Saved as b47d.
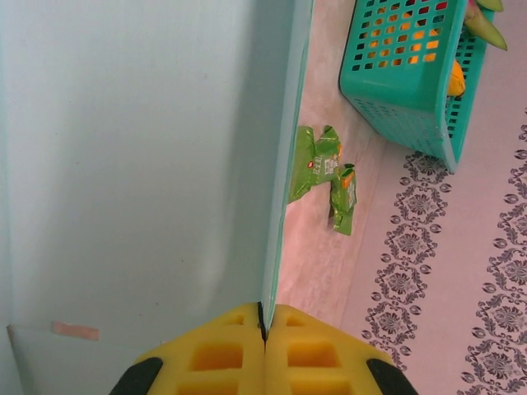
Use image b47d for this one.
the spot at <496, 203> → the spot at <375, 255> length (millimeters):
173
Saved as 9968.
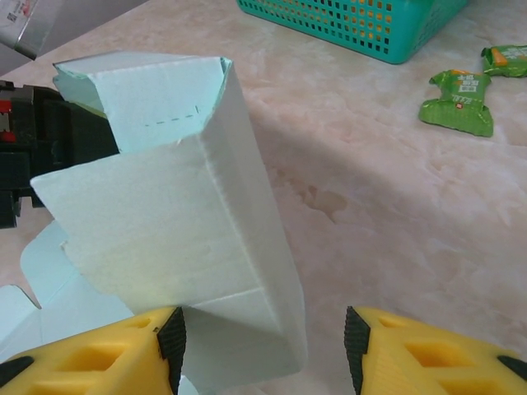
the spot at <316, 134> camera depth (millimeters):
337
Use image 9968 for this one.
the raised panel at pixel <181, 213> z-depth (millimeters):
74
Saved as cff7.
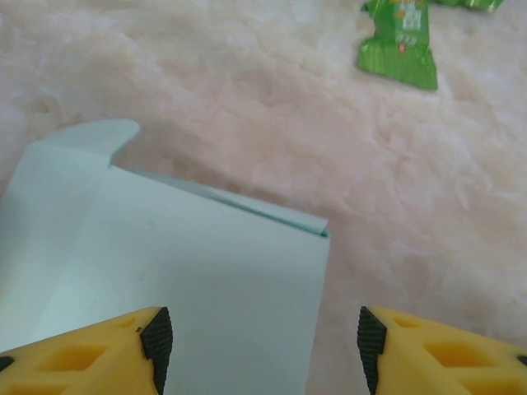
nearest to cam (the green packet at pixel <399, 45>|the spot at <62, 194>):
spot at <62, 194>
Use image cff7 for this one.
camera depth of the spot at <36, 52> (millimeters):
216
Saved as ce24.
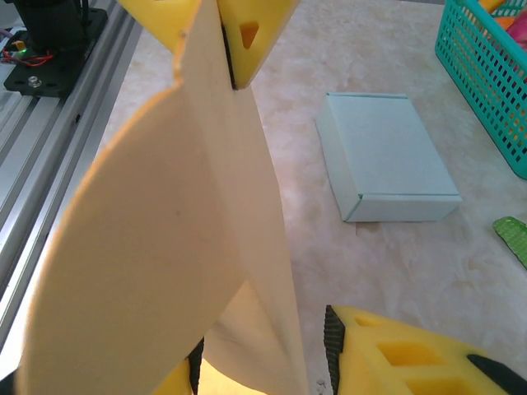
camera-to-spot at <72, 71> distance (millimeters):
395
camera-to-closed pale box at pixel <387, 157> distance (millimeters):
319
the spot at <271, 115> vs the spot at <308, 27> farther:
spot at <308, 27>
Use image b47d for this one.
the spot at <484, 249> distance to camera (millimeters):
424
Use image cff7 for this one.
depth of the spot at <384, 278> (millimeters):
194
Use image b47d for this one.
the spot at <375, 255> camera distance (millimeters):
493
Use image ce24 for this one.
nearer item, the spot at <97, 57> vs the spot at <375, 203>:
spot at <375, 203>
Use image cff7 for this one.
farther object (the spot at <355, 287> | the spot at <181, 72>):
spot at <181, 72>
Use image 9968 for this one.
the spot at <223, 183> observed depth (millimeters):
72
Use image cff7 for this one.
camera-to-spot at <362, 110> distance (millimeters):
235
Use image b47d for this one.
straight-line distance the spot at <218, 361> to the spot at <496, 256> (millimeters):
466
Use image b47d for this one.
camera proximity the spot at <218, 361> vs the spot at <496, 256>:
spot at <218, 361>
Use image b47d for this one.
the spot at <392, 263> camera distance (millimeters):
479
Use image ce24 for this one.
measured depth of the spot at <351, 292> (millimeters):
279
